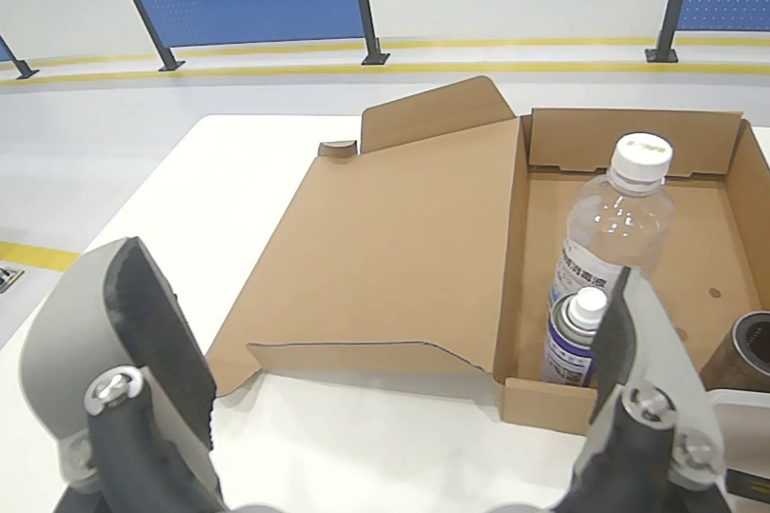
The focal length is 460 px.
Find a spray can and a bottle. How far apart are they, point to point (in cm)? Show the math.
Spray can: pixel (573, 319), depth ~ 27.8 cm
Bottle: pixel (620, 218), depth ~ 27.3 cm
Difference in the image plane ~ 6.7 cm
Depth difference = 27.8 - 27.3 = 0.5 cm
Straight-line distance = sqrt(difference in the image plane**2 + depth difference**2) = sqrt(6.7**2 + 0.5**2) = 6.7 cm
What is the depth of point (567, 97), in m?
1.966
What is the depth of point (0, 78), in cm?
341.6
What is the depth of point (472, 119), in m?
0.513
